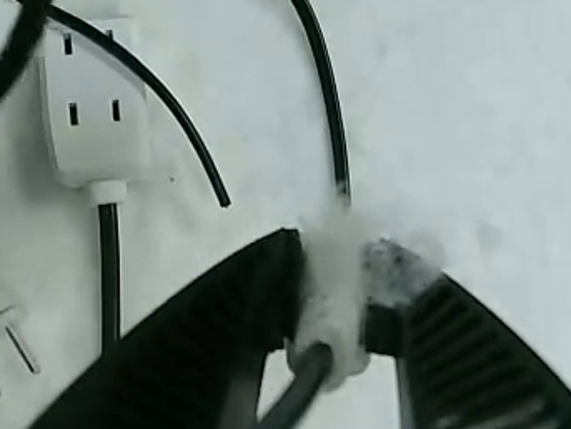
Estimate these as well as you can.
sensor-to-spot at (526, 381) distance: 0.10 meters.
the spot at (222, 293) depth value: 0.12 meters.
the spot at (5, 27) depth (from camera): 0.24 meters.
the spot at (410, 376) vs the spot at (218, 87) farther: The spot at (218, 87).
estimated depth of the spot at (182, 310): 0.11 meters.
